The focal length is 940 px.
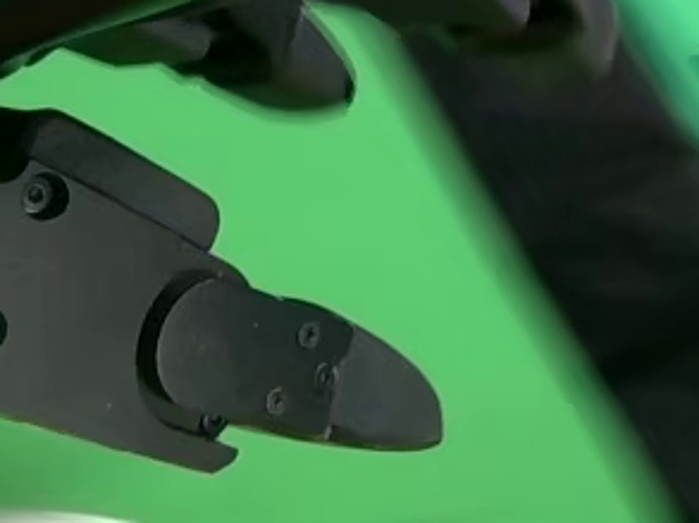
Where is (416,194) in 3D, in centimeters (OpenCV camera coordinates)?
(3.9, -3.9, 53.8)

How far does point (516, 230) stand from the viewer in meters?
0.77

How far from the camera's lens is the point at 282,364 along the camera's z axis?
142 millimetres

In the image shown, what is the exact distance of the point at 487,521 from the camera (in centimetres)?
43.2

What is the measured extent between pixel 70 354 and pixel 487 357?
40.6cm

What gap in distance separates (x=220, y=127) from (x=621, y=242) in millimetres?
425

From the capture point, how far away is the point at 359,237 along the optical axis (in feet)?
1.57

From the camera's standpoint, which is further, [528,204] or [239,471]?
[528,204]

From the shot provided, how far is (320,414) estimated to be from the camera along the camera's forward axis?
0.15m

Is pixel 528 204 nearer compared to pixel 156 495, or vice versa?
pixel 156 495

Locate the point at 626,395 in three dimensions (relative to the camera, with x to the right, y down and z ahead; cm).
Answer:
(22.3, 10.7, 74.4)

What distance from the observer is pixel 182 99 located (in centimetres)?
43.9

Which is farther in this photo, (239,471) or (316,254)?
(316,254)

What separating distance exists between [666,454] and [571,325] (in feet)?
0.41

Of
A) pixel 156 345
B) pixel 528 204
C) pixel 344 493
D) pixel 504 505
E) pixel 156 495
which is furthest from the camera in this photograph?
pixel 528 204

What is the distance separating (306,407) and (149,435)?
2.9 centimetres

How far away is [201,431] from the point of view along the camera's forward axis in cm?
13.2

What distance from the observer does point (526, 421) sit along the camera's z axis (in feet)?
1.62

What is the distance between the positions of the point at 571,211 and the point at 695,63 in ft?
0.75

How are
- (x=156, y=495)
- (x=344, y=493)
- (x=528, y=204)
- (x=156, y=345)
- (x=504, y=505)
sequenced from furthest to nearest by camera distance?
(x=528, y=204) > (x=504, y=505) > (x=344, y=493) > (x=156, y=495) > (x=156, y=345)

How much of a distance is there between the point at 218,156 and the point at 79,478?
17.6 cm

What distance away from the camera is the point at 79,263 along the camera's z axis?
0.370ft

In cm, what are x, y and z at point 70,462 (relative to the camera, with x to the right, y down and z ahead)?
(-8.7, 6.2, 30.8)
